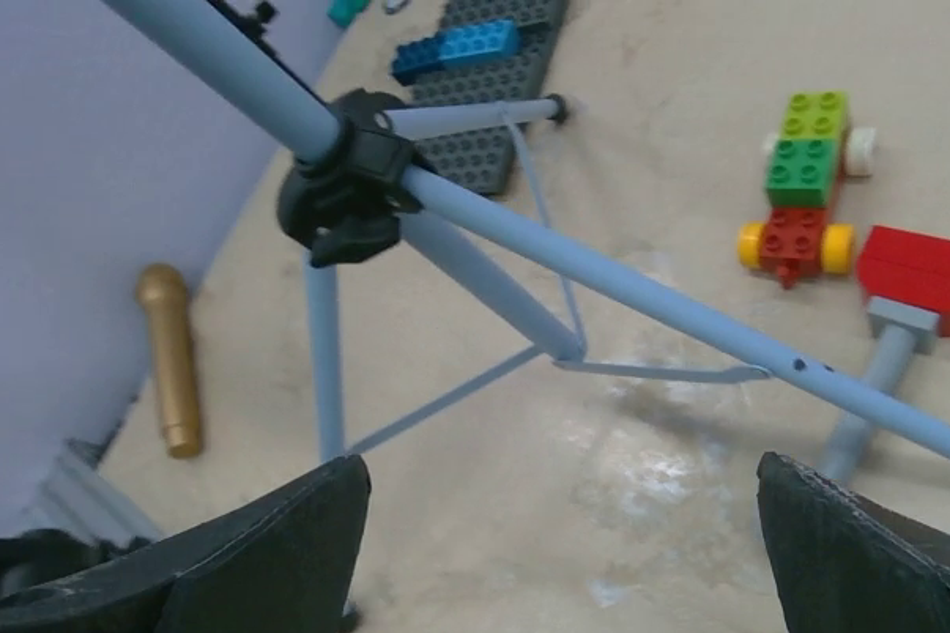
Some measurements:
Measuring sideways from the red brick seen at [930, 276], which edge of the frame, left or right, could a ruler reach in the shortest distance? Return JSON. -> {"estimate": "right"}
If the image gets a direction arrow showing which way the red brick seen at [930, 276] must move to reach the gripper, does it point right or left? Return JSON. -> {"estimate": "left"}
